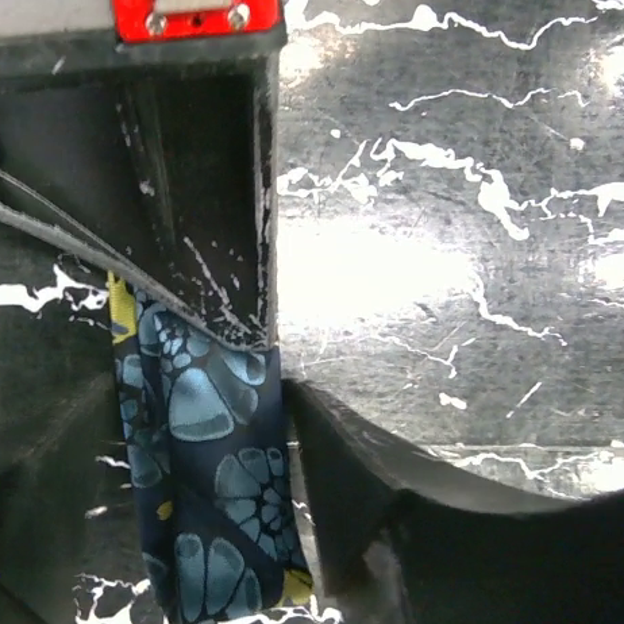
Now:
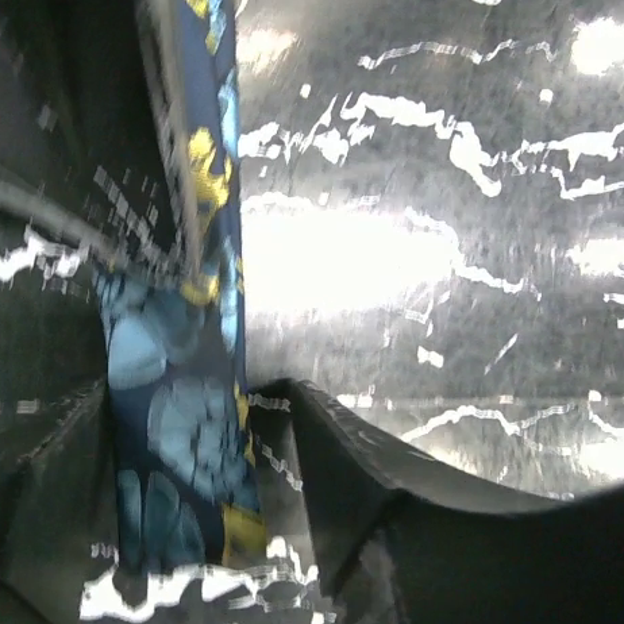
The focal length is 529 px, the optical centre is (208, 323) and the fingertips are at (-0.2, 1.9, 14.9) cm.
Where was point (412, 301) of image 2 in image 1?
[436, 343]
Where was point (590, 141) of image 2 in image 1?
[620, 190]
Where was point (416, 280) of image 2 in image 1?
[441, 322]
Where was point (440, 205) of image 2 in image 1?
[468, 249]
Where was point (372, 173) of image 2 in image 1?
[400, 215]
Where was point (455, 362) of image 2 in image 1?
[478, 406]
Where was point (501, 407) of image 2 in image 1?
[523, 452]
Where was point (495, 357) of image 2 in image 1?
[517, 402]
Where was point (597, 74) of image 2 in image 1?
out of view
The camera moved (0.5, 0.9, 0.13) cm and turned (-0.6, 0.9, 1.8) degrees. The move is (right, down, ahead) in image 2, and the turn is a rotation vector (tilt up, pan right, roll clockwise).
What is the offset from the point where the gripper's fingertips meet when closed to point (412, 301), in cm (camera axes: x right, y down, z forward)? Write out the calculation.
In image 1: (436, 343)
Lens distortion: small
Corrected for the turn = (436, 343) rotated by (0.6, -0.9, -1.8) degrees = (427, 330)
Shift in y = 330 − 301 = 29 px
Pixels from centre = 330 − 323 = 7 px
Depth = (focal length × move down − pixels from centre × move ahead) ÷ shift = (529 × 0.9 − 7 × 0.13) ÷ 29 = (476.1 − 0.91) ÷ 29 = 475.19 ÷ 29 = 16.4 cm
Right of the camera = (x − centre x) × depth ÷ focal length = (412 − 208) × 16.4 ÷ 529 = 6.3 cm
Down from the camera = (y − centre y) × depth ÷ focal length = (301 − 323) × 16.4 ÷ 529 = -0.7 cm
From the fingertips = (right, down, depth) − fingertips = (6.3, -0.7, 16.4) − (-0.2, 1.9, 14.9) = (6.5, -2.6, 1.5) cm
Would closing now pinch that exact spot? no
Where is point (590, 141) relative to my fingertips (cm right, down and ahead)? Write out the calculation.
In image 1: (620, 190)
Lens distortion: small
Corrected for the turn = (620, 190) rotated by (0.6, -0.9, -1.8) degrees = (604, 173)
Shift in y = 173 − 141 = 32 px
Pixels from centre = 173 − 323 = -150 px
Depth = (focal length × move down − pixels from centre × move ahead) ÷ shift = (529 × 0.9 − (-150) × 0.13) ÷ 32 = (476.1 − (-19.5)) ÷ 32 = 495.6 ÷ 32 = 15.5 cm
Right of the camera ≈ 11.4 cm
Down from the camera ≈ -5.4 cm
From the fingertips = (right, down, depth) − fingertips = (11.4, -5.4, 15.5) − (-0.2, 1.9, 14.9) = (11.6, -7.3, 0.6) cm
Would closing now pinch that exact spot? no
